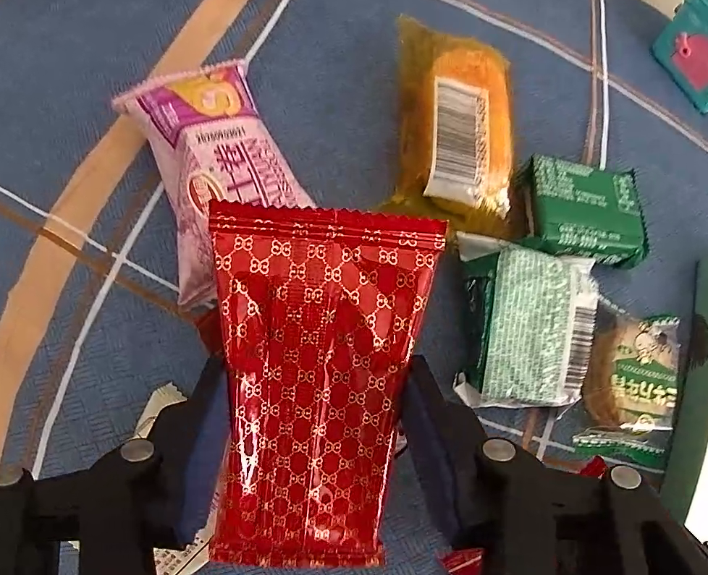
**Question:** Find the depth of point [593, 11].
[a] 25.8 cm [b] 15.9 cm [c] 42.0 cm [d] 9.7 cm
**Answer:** a

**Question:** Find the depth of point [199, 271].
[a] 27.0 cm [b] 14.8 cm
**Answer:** b

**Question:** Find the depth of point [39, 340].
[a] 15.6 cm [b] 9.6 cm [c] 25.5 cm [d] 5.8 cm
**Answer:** a

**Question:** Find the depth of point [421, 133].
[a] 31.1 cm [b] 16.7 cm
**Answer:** b

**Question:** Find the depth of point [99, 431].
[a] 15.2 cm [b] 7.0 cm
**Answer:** a

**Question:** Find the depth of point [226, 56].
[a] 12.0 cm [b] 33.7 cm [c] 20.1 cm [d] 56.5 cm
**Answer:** c

